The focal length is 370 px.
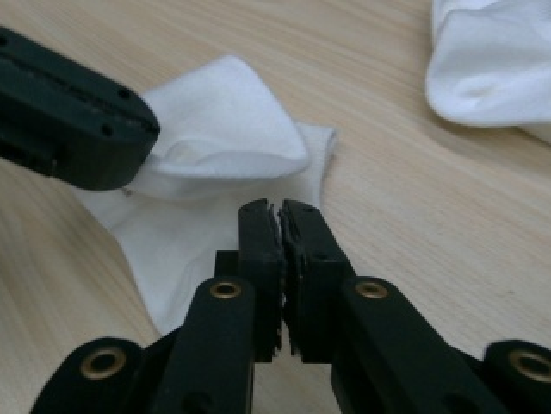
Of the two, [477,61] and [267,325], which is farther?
[477,61]

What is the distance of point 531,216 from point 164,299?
12.5 cm

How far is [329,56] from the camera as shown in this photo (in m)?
0.182

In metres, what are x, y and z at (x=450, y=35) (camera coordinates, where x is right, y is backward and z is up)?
(0.066, -0.148, 0.065)

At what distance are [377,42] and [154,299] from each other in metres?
0.156

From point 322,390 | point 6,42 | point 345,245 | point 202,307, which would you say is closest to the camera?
point 202,307

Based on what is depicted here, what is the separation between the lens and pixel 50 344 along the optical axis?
116 millimetres

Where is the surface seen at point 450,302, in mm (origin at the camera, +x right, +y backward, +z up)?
(54, -121, -30)

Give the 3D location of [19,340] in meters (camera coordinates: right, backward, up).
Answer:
(-0.086, -0.117, -0.045)

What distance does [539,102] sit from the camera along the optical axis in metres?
0.138

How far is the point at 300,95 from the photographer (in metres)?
0.169

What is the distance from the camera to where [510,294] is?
122 mm

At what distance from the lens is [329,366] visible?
111 millimetres

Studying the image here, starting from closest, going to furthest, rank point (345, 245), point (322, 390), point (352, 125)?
point (322, 390), point (345, 245), point (352, 125)

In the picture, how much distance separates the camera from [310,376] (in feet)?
0.362

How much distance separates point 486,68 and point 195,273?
134mm

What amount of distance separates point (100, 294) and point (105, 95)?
7.5 centimetres

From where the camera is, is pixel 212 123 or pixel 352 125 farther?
pixel 352 125

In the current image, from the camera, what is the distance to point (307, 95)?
169mm

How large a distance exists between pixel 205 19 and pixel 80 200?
12.8 centimetres

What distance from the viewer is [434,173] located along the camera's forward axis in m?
0.145

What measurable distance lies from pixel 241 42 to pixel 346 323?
0.542ft
